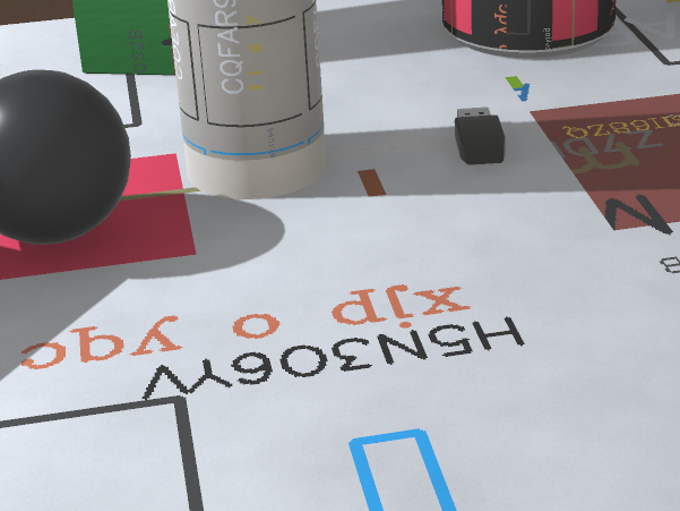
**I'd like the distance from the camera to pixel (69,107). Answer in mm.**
About 489 millimetres

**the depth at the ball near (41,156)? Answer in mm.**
About 482 millimetres

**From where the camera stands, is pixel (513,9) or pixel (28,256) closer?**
Pixel (28,256)

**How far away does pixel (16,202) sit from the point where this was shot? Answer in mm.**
About 486 millimetres

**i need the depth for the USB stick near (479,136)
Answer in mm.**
About 553 millimetres

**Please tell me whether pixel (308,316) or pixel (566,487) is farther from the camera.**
Pixel (308,316)

